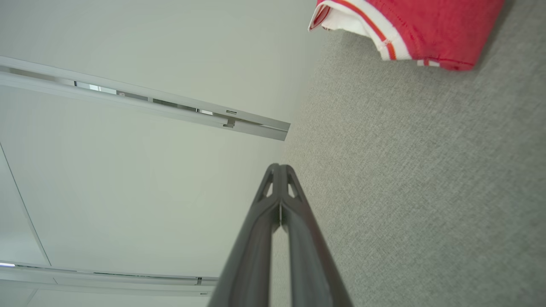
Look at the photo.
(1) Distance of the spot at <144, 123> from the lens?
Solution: Around 562 mm.
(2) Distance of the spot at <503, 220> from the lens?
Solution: Around 98 mm.
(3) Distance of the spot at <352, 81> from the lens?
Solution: Around 233 mm.
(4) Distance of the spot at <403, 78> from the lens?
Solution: Around 167 mm.
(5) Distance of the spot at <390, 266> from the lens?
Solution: Around 152 mm.
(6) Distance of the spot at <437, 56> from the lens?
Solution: Around 113 mm.
